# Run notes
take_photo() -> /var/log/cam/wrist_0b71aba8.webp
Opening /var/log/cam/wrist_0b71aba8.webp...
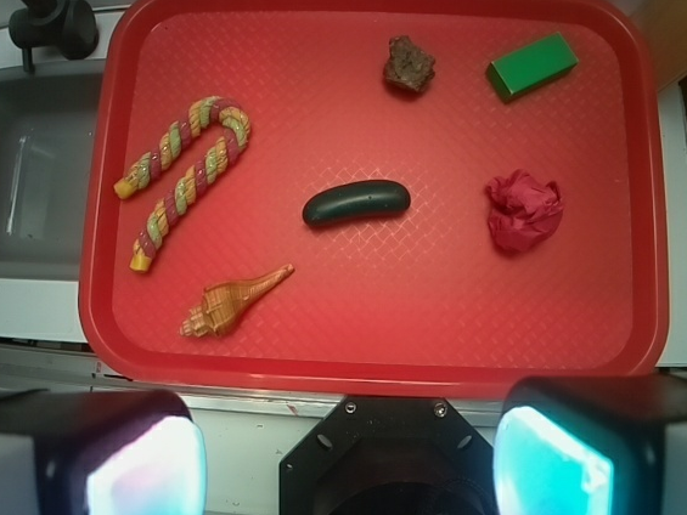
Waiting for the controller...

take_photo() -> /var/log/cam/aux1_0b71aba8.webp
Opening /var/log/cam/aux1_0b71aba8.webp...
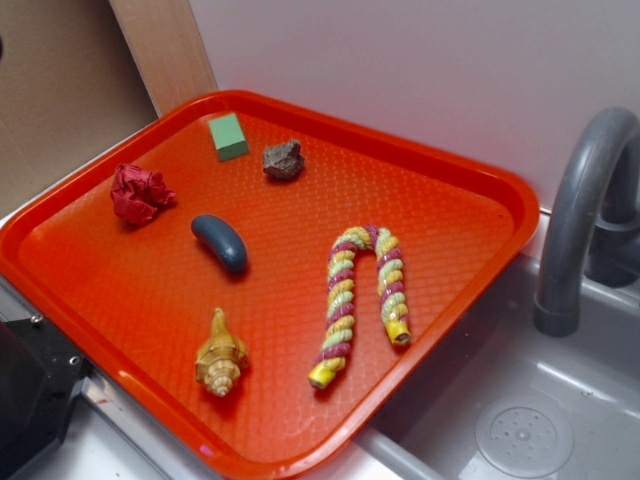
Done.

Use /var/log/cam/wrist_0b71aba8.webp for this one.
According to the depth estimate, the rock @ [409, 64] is 28.6 centimetres from the camera.
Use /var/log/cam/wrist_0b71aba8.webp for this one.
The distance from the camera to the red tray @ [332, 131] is 30.0 centimetres.
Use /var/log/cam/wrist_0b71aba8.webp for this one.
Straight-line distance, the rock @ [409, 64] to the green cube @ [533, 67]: 9.2 centimetres.
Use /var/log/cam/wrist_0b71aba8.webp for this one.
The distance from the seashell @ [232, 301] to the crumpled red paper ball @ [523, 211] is 19.8 centimetres.
